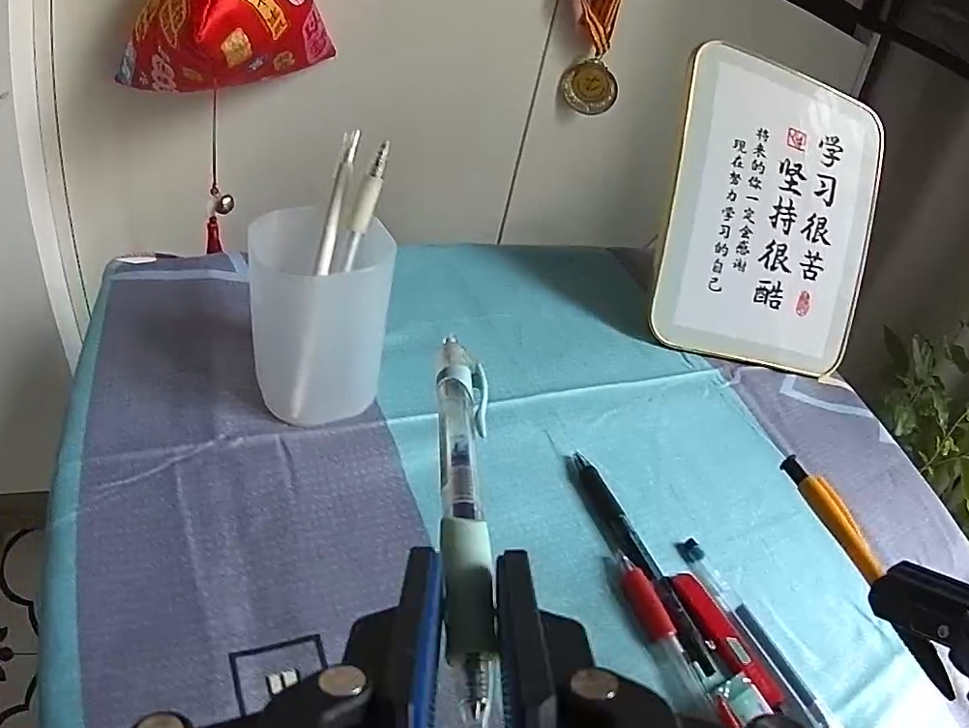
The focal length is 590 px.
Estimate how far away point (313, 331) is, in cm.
26.6
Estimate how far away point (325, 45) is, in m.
0.47
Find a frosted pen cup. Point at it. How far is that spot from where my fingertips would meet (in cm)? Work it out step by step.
Where the fingertips would meet: at (475, 572), depth: about 13.1 cm
Frosted pen cup: at (319, 329), depth: about 26.6 cm
Forward = object depth - fingertip depth = 26.6 - 13.1 = 13.5 cm
Right of the fingertips: about -7.2 cm
Down from the fingertips: about -7.6 cm
Straight-line distance = sqrt(forward^2 + right^2 + down^2) = sqrt(13.5^2 + (-7.2)^2 + (-7.6)^2) = 17.1 cm
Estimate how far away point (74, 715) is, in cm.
17.1
